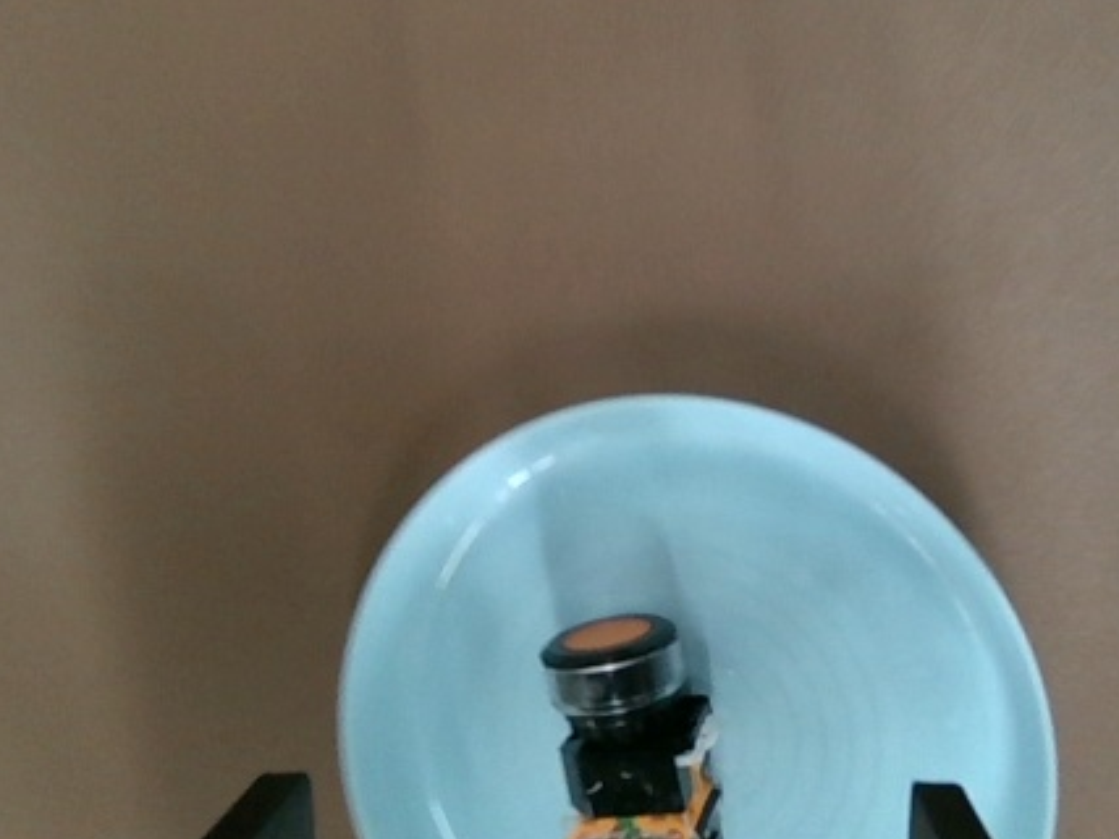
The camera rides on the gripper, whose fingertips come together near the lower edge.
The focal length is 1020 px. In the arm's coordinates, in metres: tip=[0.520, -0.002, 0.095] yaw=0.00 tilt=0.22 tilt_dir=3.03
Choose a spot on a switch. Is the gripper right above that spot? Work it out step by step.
Switch: at (625, 764)
Where the gripper would land: (727, 633)
Gap right in the image ≈ -0.018 m
Gap up in the image ≈ -0.023 m
Image right, in the arm's axes = (cos(yaw), sin(yaw)) = (cos(0.00), sin(0.00)) = (1.000, 0.000)
Image up, in the arm's axes = (-sin(yaw), cos(yaw)) = (0.000, 1.000)
Move = gap right · image right + gap up · image up = -0.018 · (1.000, 0.000) + (-0.023) · (0.000, 1.000) = (-0.018, -0.023) m
Goal = tip + move = (0.520, -0.002) + (-0.018, -0.023) = (0.502, -0.025) m
Distance to move = √((-0.018)² + (-0.023)²) = 0.029 m
Lined up (within 0.02 m)? 0.029 ≥ 0.02, so no
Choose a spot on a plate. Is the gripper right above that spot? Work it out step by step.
Plate: at (881, 620)
Where the gripper would land: (727, 633)
Gap right in the image ≈ 0.039 m
Gap up in the image ≈ 0.005 m
Image right, in the arm's axes = (cos(yaw), sin(yaw)) = (cos(0.00), sin(0.00)) = (1.000, 0.000)
Image up, in the arm's axes = (-sin(yaw), cos(yaw)) = (0.000, 1.000)
Move = gap right · image right + gap up · image up = 0.039 · (1.000, 0.000) + 0.005 · (0.000, 1.000) = (0.039, 0.005) m
Goal = tip + move = (0.520, -0.002) + (0.039, 0.005) = (0.559, 0.003) m
Distance to move = √(0.039² + 0.005²) = 0.039 m
Lined up (within 0.02 m)? 0.039 ≥ 0.02, so no
